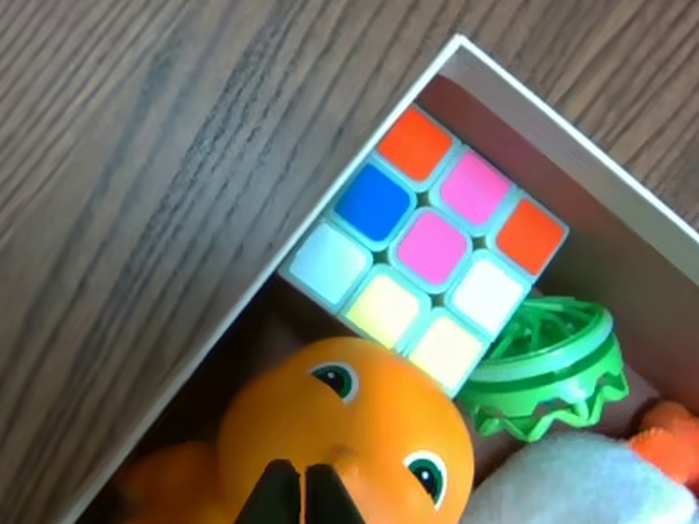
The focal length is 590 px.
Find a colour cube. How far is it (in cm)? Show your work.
Location: (418, 260)
Edge pixels: (344, 187), (511, 313)
Size in the image = sqrt((511 - 344)**2 + (313 - 187)**2) = 209 px
Actual size ~ 5.6 cm
Depth = focal length * actual size / size in the image = 590 * 5.6 / 209 = 15.8 cm
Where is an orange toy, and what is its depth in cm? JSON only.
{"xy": [343, 409], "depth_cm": 12.7}
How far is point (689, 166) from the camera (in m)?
0.219
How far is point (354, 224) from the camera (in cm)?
15.3
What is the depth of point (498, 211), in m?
0.156
